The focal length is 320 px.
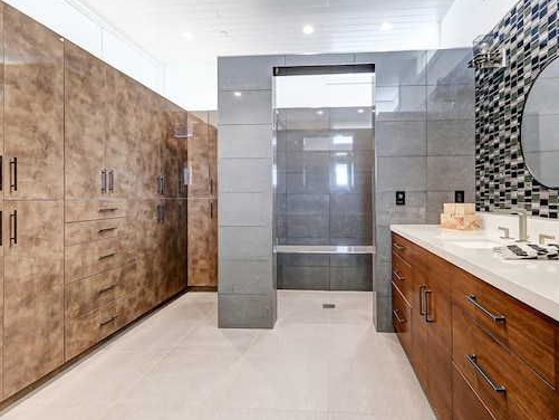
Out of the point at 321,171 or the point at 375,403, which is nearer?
the point at 375,403

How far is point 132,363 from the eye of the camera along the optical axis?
246 centimetres

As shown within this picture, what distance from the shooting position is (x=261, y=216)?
2968 mm

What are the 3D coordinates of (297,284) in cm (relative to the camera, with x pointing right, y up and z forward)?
(25, -98, 425)

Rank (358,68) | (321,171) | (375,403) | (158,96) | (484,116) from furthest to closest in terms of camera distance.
(321,171) → (158,96) → (358,68) → (484,116) → (375,403)

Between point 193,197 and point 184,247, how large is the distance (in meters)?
0.64

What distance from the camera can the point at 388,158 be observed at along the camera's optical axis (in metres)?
2.77

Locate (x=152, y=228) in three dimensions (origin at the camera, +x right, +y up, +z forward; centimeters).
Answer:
(-131, -19, 345)

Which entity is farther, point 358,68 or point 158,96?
point 158,96

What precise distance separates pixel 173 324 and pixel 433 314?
2.46 meters

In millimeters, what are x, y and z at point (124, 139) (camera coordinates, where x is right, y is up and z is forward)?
(-1382, 643, 2965)

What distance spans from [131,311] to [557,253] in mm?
3179

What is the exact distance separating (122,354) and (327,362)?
5.20ft

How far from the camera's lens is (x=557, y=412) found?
70 centimetres

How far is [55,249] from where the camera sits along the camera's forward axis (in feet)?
7.45

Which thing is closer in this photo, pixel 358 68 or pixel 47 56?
pixel 47 56

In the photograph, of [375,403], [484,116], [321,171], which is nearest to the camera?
[375,403]

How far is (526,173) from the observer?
1.82 metres

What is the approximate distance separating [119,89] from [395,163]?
98.7 inches

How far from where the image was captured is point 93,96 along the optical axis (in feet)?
8.41

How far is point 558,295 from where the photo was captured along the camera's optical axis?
74 cm

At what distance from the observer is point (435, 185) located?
270 centimetres

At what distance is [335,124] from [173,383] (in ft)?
10.8
